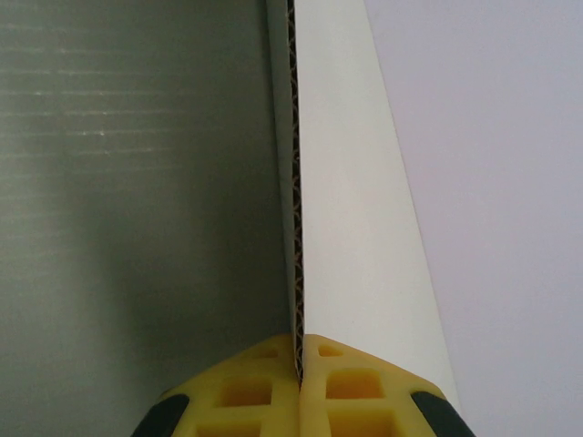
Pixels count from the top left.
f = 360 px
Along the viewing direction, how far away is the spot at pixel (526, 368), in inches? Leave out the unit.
17.8

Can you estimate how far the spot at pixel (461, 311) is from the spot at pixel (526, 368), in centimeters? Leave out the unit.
9.9

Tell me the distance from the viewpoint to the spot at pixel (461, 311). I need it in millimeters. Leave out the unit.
490

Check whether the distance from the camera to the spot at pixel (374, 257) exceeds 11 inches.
Yes

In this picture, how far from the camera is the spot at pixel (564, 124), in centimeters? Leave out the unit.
36.5

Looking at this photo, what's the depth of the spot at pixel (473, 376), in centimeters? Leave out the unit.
49.7

